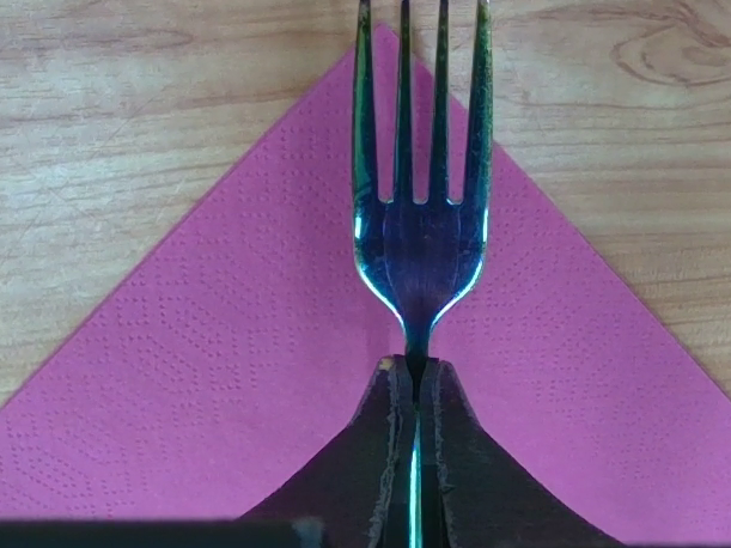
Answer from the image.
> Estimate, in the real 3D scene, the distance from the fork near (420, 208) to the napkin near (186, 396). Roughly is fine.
67mm
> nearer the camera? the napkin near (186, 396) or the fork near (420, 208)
the fork
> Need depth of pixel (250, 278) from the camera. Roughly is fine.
159mm
